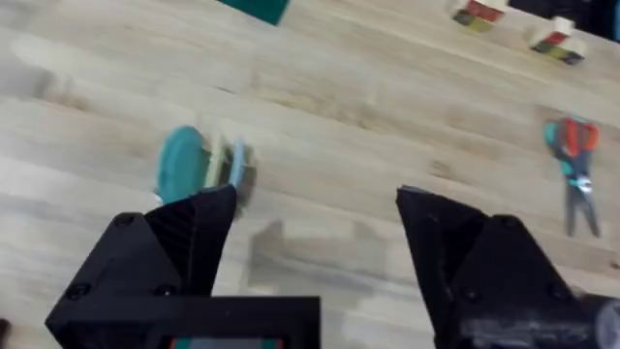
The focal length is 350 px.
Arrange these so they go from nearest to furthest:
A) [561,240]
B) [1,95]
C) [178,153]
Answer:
[178,153], [1,95], [561,240]

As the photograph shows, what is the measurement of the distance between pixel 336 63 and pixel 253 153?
0.674 ft

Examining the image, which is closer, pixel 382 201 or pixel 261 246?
pixel 261 246

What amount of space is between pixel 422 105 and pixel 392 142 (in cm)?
8.7

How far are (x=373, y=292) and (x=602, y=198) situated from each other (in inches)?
17.42

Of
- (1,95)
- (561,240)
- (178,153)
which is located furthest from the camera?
(561,240)

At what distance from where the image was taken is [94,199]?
1.608ft

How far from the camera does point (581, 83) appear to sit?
0.655 metres

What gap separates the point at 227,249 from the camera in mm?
505

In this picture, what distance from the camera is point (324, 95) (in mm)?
572

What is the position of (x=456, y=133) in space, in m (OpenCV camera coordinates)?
(0.240, -0.061, 0.595)

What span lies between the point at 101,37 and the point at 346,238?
18.89 inches

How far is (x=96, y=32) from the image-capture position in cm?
53.6

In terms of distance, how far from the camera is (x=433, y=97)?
1.976ft

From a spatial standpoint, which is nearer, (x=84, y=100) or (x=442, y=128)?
(x=84, y=100)

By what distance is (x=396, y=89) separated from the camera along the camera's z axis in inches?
23.40

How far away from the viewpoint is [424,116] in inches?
23.32

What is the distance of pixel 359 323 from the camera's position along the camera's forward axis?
1.679 feet

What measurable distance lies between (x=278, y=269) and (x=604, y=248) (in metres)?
0.546

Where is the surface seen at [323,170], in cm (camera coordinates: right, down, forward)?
(1.4, 0.1, 54.8)

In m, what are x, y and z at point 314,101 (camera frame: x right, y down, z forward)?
(0.000, -0.109, 0.568)

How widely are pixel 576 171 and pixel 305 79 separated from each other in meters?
0.491

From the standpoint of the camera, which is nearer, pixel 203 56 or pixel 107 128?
pixel 107 128
